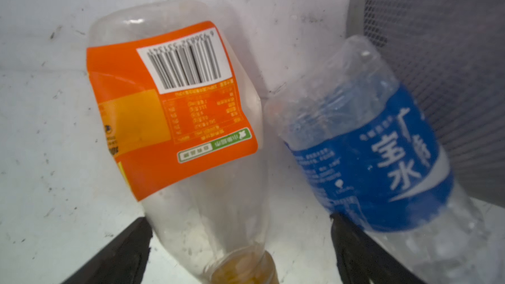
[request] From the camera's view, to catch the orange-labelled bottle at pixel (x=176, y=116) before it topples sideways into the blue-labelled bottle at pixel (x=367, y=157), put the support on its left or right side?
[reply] Right
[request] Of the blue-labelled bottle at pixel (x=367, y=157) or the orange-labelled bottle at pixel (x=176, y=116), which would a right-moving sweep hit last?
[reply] The blue-labelled bottle
